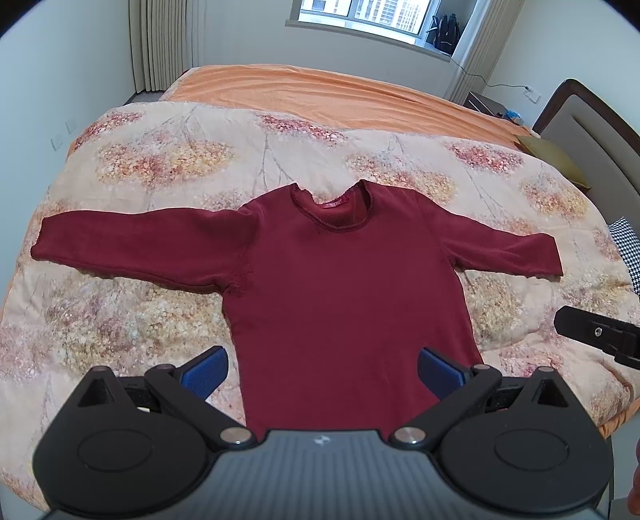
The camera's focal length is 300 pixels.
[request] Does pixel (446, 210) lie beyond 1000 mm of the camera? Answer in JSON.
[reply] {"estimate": false}
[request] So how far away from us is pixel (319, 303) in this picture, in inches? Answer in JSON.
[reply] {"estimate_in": 17.2}
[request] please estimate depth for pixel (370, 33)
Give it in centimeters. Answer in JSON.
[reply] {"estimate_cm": 183.6}
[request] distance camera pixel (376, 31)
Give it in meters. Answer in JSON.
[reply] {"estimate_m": 2.104}
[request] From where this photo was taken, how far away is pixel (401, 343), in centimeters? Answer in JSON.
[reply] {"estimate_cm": 43.0}
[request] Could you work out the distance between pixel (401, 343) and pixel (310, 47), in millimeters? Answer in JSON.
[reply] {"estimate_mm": 2479}
